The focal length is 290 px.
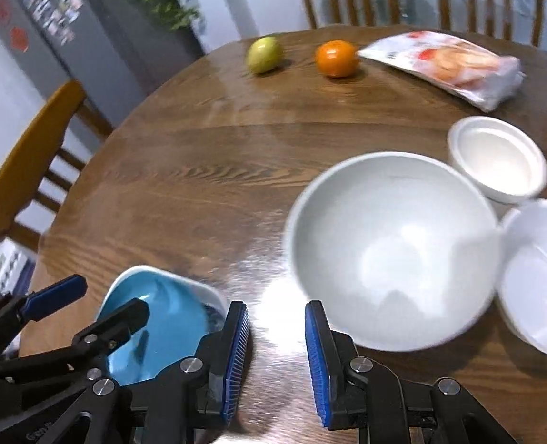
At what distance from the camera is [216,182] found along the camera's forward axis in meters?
0.33

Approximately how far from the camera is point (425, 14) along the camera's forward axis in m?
0.94

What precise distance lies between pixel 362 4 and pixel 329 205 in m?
1.16

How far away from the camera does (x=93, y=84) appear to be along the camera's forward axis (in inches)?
43.79

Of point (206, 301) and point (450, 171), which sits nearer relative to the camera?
point (450, 171)

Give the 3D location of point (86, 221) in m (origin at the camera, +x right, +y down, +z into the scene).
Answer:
(-0.286, -0.003, 0.384)

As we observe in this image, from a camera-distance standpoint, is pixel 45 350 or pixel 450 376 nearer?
pixel 450 376

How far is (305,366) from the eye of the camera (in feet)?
0.65

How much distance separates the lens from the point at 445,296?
175 mm

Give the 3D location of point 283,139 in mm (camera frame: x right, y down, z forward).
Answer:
(11, -99, 341)

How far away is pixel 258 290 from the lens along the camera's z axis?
243 mm

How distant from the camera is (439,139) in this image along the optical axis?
10.79 inches

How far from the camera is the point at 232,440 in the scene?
0.576 feet

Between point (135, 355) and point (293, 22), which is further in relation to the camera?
point (293, 22)

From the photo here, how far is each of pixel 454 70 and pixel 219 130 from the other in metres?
0.32

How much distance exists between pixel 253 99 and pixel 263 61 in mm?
74

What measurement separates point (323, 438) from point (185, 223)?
0.813 ft

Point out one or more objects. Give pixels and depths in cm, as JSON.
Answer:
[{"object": "large white bowl", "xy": [390, 246], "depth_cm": 22.1}, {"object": "small white dish", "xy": [499, 161], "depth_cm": 20.0}]
